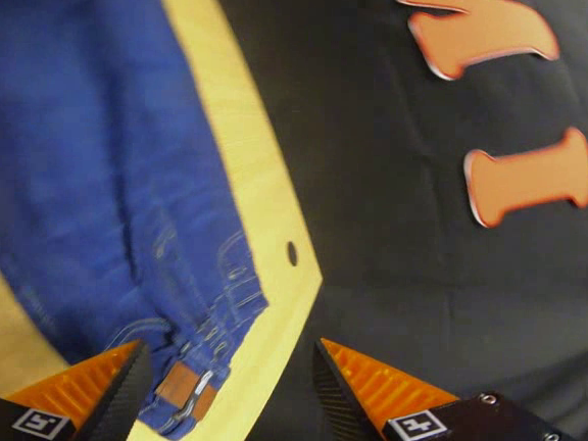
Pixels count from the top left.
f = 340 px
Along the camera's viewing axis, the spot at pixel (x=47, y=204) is 17.0 centimeters out.
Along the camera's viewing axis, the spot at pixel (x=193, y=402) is 22.7 centimeters out.
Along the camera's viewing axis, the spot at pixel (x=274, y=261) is 53.0 centimeters out.
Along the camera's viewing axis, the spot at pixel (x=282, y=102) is 64.5 centimeters out.
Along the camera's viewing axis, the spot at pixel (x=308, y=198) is 71.4 centimeters out.
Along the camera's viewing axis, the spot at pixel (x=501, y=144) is 54.8 centimeters out.
